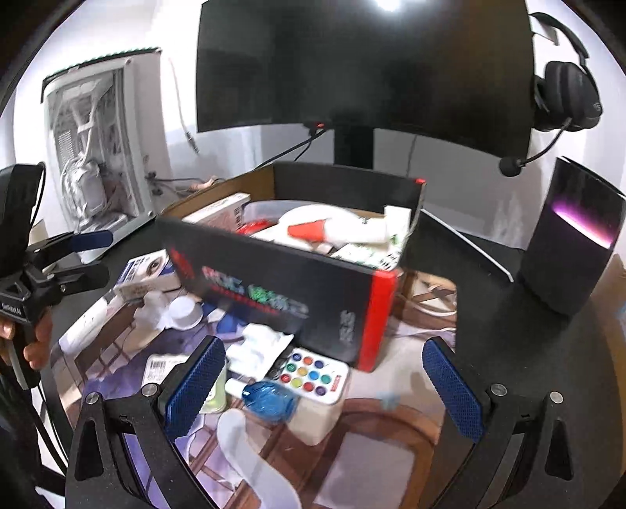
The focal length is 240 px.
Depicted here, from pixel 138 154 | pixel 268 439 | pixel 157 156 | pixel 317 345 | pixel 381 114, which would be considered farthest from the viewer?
pixel 157 156

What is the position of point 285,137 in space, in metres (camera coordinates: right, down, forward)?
(-0.113, -0.391, 0.616)

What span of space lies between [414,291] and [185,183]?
672mm

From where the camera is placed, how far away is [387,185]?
1.021 ft

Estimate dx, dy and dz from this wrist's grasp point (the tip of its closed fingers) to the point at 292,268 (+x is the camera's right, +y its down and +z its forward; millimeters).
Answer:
(-21, -38, 21)

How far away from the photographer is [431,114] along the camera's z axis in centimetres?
25.4

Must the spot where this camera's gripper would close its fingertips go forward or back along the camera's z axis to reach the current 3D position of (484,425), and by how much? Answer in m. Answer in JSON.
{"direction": "back", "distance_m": 0.079}

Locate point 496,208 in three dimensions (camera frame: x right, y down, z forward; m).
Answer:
(0.426, -0.155, 0.466)

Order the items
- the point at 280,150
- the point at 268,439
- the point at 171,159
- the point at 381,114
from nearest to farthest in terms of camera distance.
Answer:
the point at 268,439 → the point at 381,114 → the point at 280,150 → the point at 171,159

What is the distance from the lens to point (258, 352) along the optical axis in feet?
0.619

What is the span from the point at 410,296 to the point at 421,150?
0.396 m

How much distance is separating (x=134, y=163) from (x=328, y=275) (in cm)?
52.8

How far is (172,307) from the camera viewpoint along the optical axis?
223 millimetres

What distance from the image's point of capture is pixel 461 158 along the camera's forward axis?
17.50 inches

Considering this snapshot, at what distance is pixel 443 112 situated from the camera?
0.800ft

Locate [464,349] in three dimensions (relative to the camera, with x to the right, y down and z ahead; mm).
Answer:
(142, 79, 205)

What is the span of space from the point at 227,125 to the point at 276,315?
0.420 meters

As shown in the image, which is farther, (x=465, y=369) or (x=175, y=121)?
(x=175, y=121)

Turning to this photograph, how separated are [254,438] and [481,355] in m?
0.224

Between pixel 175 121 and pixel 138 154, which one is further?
pixel 175 121

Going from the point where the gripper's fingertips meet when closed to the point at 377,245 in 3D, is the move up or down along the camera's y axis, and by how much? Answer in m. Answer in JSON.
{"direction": "up", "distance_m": 0.058}

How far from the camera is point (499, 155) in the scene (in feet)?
0.773

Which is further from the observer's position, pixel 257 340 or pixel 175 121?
pixel 175 121

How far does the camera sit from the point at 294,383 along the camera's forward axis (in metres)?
0.178

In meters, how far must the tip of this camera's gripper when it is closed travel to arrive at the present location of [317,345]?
0.069

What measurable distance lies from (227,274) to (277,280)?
0.056 m

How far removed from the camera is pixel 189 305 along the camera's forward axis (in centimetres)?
22.9
